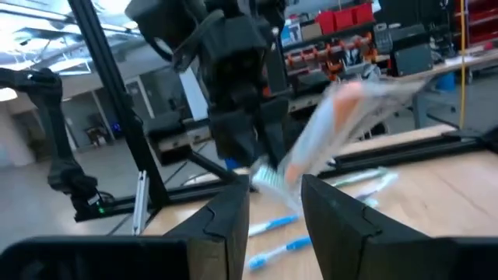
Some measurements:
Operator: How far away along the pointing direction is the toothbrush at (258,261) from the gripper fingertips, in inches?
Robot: I'd say 7.2 in.
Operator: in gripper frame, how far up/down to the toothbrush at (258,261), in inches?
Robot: It's 9.3 in down.
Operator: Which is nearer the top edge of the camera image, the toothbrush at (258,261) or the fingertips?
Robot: The fingertips are nearer the top of the camera image than the toothbrush at (258,261).
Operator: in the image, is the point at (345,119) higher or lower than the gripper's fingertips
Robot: In the image, the point at (345,119) appears higher than the gripper's fingertips.
